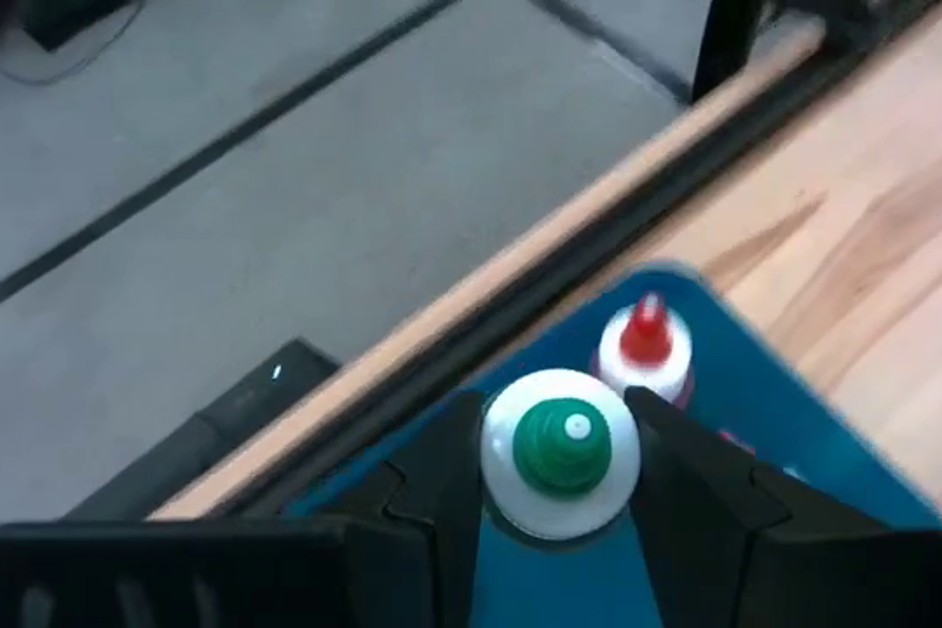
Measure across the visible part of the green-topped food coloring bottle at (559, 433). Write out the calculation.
Actual size ≈ 2.7 cm
Edges: (559, 368), (559, 539)
Size in the image = 539 - 368 = 171 px
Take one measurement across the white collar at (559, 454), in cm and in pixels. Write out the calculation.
Actual size ≈ 2.7 cm
Edges: (559, 368), (559, 539)
Size in the image = 539 - 368 = 171 px
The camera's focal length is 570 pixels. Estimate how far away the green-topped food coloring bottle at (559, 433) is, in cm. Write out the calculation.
Depth = focal length · actual size / size in the image = 570 · 2.7 / 171 = 9.0 cm
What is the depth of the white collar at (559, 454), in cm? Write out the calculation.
Depth = focal length · actual size / size in the image = 570 · 2.7 / 171 = 9.0 cm
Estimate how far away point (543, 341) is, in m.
0.210
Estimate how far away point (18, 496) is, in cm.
124.7
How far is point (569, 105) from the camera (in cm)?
147.7
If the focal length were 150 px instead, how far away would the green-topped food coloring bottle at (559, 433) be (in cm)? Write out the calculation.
Depth = focal length · actual size / size in the image = 150 · 2.7 / 171 = 2.4 cm
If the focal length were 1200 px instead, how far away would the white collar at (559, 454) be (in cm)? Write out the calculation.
Depth = focal length · actual size / size in the image = 1200 · 2.7 / 171 = 18.9 cm
